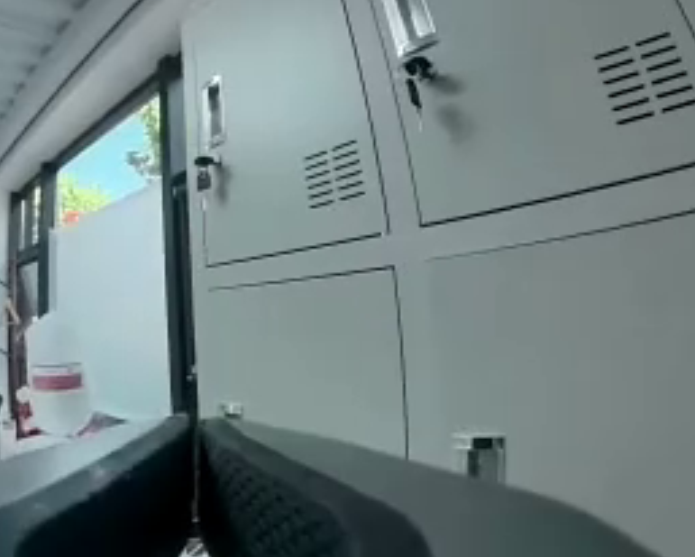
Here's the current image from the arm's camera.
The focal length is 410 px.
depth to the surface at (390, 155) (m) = 0.41
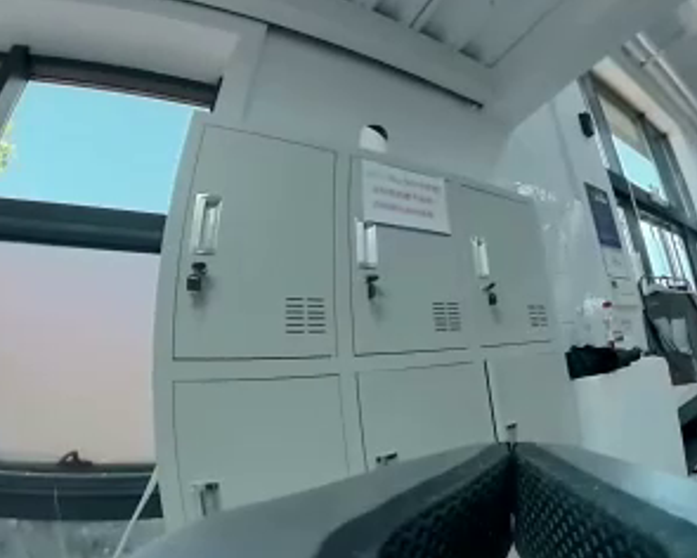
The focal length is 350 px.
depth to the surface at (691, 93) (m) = 3.57
